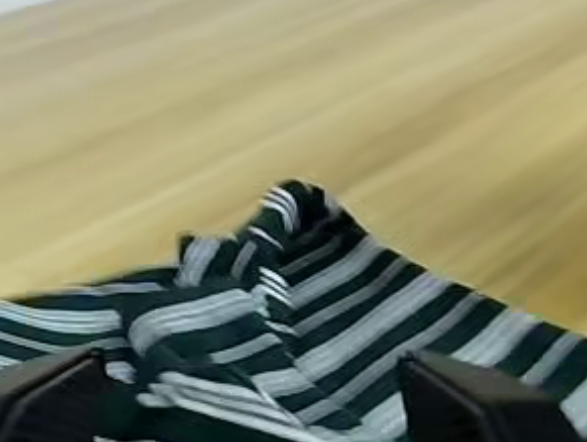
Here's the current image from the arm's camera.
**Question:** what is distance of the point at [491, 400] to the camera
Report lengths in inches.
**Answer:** approx. 2.9 in

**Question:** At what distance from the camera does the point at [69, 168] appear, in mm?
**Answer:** approx. 371 mm

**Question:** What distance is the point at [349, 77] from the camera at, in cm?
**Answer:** approx. 45.0 cm

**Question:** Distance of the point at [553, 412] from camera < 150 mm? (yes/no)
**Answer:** yes

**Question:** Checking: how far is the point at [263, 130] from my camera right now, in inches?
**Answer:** approx. 15.3 in

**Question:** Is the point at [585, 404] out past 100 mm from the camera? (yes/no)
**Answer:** yes

